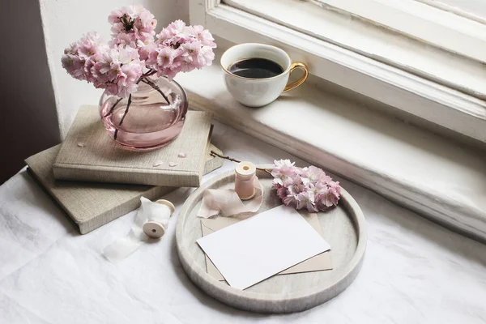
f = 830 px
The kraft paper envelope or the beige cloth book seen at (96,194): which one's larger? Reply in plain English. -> The beige cloth book is bigger in reality.
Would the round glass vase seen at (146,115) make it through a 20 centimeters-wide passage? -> Yep.
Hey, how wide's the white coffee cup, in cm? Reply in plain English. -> That'd be about 9.2 centimeters.
